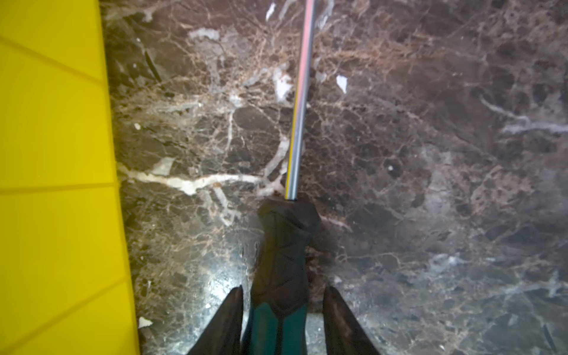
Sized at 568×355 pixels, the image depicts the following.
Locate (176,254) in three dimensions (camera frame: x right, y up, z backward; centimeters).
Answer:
(-5.7, -3.8, -10.8)

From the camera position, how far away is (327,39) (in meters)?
0.100

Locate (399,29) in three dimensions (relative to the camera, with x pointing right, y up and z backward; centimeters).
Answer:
(5.9, 7.0, -9.9)

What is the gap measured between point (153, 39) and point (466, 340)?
220 mm

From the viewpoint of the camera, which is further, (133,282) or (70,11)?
(133,282)

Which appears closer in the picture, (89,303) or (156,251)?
(89,303)

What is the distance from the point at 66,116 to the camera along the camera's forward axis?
7.9 cm

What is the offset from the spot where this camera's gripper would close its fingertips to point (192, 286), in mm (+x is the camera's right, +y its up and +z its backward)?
(-49, -3, -13)

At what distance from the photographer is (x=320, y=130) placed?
0.103 m

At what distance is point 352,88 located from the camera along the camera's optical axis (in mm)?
101

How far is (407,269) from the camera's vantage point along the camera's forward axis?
0.342ft

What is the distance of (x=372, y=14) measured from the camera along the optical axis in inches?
3.88

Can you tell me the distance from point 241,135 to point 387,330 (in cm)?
12.3

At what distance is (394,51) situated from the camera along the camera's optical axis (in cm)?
9.9

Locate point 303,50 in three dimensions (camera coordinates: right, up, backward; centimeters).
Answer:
(1.1, 6.0, -9.9)

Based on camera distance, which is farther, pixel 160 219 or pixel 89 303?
pixel 160 219

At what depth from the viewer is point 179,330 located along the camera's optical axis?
110 millimetres

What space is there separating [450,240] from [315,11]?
5.05 inches

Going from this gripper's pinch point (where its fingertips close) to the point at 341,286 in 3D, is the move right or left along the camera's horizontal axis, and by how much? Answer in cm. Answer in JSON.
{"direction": "right", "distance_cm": 3.2}

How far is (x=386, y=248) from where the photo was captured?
10.4 cm

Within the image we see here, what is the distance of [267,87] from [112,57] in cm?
8.2

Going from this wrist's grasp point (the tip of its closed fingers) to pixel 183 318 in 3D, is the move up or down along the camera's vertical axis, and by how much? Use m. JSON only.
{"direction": "down", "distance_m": 0.020}

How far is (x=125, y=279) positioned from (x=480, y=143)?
0.633 ft

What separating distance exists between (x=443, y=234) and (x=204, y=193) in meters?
0.126

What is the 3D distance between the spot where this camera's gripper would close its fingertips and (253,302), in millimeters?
19
